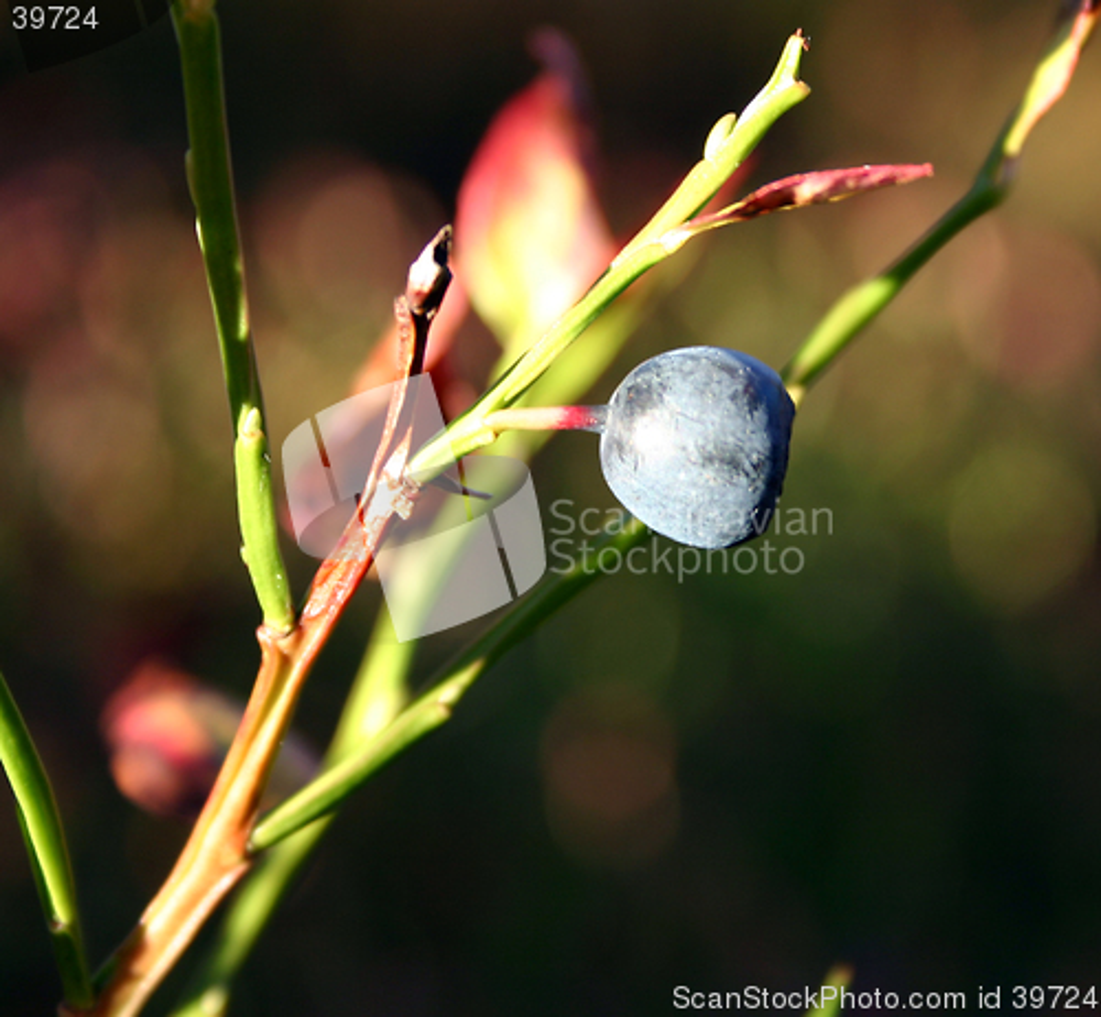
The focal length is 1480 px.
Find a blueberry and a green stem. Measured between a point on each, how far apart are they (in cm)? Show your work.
Blueberry: at (699, 445), depth ≈ 6.1 cm
Green stem: at (626, 260), depth ≈ 5.3 cm
Offset across the image ≈ 0.7 cm
Depth offset = 6.1 - 5.3 = 0.8 cm
Total distance = sqrt(offset across the image^2 + depth offset^2) = sqrt(0.7^2 + 0.8^2) = 1.1 cm
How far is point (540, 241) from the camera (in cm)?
8.4
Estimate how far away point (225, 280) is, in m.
0.05
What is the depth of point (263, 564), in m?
0.06
